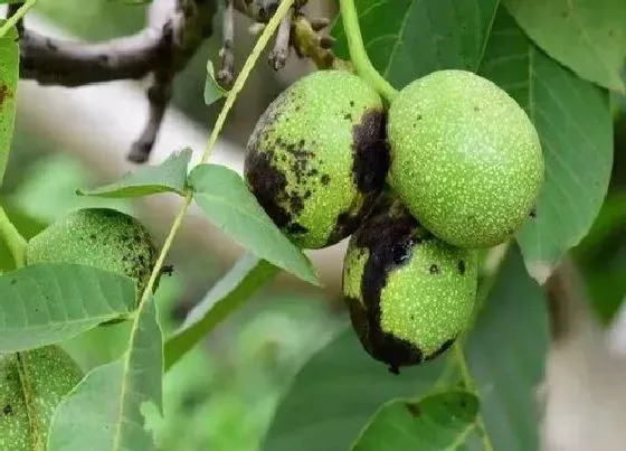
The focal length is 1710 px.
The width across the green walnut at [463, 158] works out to 4.4 centimetres.
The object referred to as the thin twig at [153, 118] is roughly 3.3 centimetres long.
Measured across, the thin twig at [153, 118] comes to 0.6 centimetres.
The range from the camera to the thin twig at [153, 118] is 61.3 centimetres.
